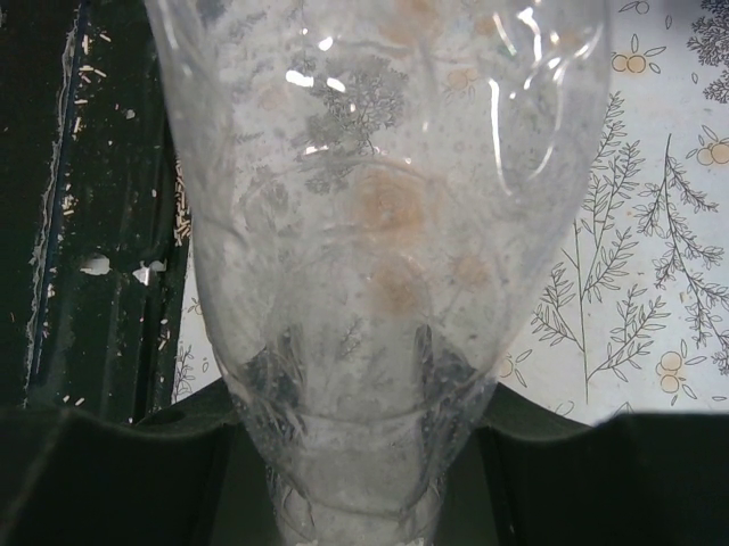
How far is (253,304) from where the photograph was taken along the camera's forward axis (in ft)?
0.76

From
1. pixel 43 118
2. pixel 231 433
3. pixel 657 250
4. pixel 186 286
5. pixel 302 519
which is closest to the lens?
pixel 231 433

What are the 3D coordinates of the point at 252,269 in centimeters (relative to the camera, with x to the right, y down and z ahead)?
(-5.8, -0.5, 23.3)

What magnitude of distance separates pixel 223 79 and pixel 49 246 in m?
0.14

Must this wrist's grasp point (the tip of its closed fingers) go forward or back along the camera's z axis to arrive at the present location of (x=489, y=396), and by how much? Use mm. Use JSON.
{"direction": "back", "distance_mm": 62}

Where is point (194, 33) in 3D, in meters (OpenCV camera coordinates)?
(-0.097, -0.139, 0.252)

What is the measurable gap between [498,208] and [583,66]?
8.9cm

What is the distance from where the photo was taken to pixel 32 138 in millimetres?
262

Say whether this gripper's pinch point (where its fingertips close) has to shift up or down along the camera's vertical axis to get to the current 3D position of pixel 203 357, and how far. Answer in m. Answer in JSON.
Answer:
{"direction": "down", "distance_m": 0.023}

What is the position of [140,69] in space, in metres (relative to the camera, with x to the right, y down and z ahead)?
(-0.135, -0.125, 0.266)

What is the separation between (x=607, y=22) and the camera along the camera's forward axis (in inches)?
9.11

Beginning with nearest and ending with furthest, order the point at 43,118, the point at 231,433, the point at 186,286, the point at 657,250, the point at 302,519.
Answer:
the point at 231,433
the point at 302,519
the point at 657,250
the point at 186,286
the point at 43,118

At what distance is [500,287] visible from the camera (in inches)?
8.82

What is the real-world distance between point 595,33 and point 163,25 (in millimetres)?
242

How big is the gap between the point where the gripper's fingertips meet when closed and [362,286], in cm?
7.7

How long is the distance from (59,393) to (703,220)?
34.5 centimetres

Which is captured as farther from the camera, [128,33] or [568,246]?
[128,33]

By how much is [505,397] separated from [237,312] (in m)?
0.17

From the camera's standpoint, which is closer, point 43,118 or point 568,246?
point 568,246

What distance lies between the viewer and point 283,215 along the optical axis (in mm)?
232

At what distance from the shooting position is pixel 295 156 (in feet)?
0.77

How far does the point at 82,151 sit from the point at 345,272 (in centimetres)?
17.7

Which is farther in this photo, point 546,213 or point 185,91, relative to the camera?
point 185,91

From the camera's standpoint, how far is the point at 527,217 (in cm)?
22.4

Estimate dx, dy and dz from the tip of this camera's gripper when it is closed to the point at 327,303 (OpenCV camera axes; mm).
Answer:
(-18, -6, 77)

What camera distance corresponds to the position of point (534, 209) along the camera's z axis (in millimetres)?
225

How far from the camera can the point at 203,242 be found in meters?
0.24
